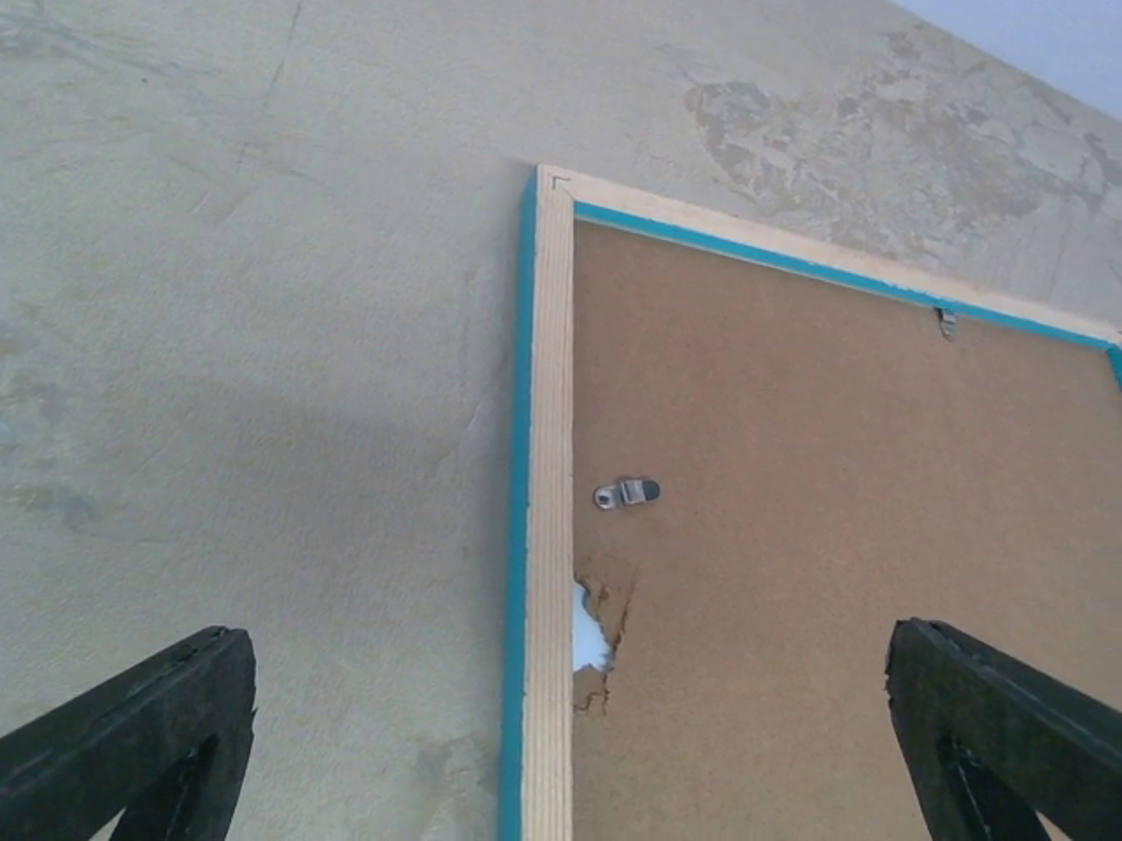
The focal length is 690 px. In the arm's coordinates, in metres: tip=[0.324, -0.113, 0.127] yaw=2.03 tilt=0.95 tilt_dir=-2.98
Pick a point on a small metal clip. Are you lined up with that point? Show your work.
Small metal clip: at (628, 491)
Where the gripper would land if lowered straight down: (421, 707)
Offset right in the picture ~ 0.065 m
Offset up in the picture ~ 0.070 m
Picture right, in the arm's axes = (cos(yaw), sin(yaw)) = (cos(2.03), sin(2.03)) = (-0.443, 0.896)
Picture up, in the arm's axes = (-sin(yaw), cos(yaw)) = (-0.896, -0.443)
Move = offset right * picture right + offset up * picture up = 0.065 * (-0.443, 0.896) + 0.070 * (-0.896, -0.443) = (-0.092, 0.027) m
New position = tip + move = (0.324, -0.113) + (-0.092, 0.027) = (0.232, -0.086) m
Distance to move = sqrt((-0.092)**2 + 0.027**2) = 0.096 m
Lined up (within 0.02 m)? 0.096 >= 0.02, so no
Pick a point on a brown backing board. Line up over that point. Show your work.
Brown backing board: at (866, 472)
Where the gripper would land if lowered straight down: (421, 707)
Offset right in the picture ~ 0.175 m
Offset up in the picture ~ 0.091 m
Picture right, in the arm's axes = (cos(yaw), sin(yaw)) = (cos(2.03), sin(2.03)) = (-0.443, 0.896)
Picture up, in the arm's axes = (-sin(yaw), cos(yaw)) = (-0.896, -0.443)
Move = offset right * picture right + offset up * picture up = 0.175 * (-0.443, 0.896) + 0.091 * (-0.896, -0.443) = (-0.159, 0.116) m
New position = tip + move = (0.324, -0.113) + (-0.159, 0.116) = (0.165, 0.003) m
Distance to move = sqrt((-0.159)**2 + 0.116**2) = 0.197 m
Lined up to begin with (within 0.02 m)? 0.197 >= 0.02, so no
